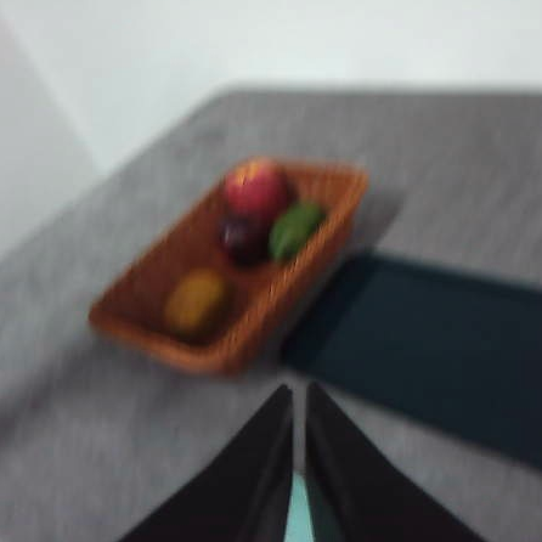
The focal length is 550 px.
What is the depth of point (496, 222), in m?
0.56
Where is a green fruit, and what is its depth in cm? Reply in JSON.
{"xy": [299, 222], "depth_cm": 55.7}
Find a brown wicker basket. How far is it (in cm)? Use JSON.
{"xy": [129, 311], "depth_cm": 56.9}
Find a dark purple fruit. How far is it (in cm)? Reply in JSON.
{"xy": [242, 235], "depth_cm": 56.6}
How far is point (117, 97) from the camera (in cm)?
128.7
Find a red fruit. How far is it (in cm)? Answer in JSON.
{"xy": [258, 193], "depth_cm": 60.6}
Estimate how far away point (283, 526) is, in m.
0.11
